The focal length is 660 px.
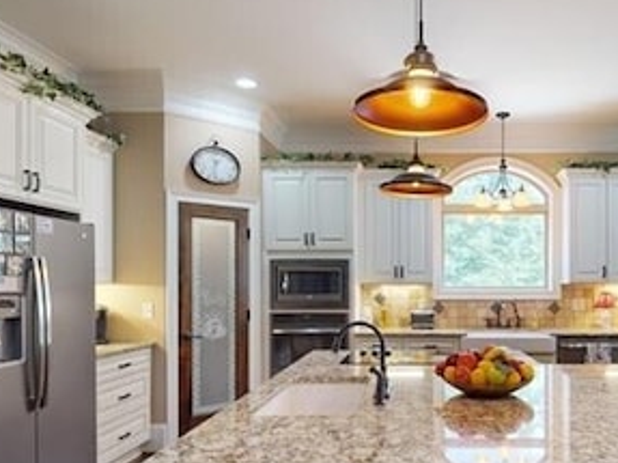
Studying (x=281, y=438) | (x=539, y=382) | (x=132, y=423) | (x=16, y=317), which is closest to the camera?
(x=281, y=438)

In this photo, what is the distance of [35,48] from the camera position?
15.7 feet

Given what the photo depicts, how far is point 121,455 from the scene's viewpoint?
4.71 meters

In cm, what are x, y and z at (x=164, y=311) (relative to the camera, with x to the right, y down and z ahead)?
(-105, 62, 517)

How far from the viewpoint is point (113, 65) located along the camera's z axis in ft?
16.5

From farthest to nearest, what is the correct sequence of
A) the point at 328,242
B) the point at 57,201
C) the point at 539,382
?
the point at 328,242 → the point at 57,201 → the point at 539,382

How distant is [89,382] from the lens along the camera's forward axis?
4.02 m

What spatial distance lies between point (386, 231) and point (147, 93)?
7.40 feet

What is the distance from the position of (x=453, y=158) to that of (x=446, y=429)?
477cm

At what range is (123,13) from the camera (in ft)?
13.4

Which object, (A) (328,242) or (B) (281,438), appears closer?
(B) (281,438)

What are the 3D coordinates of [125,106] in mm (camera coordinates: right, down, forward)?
(-1335, -922, 5362)

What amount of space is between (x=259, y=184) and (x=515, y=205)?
2420 millimetres

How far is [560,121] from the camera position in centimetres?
591

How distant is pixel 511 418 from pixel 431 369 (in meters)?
1.23

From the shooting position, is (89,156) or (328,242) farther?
(328,242)

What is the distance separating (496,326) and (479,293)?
0.36 metres

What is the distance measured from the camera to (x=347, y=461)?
4.96ft

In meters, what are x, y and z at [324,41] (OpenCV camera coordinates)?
(0.12, -1.17, 4.27)

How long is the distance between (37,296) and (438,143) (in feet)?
13.1

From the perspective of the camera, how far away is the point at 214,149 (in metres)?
5.50

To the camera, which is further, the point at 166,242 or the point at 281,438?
the point at 166,242

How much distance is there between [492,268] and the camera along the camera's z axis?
6220 millimetres
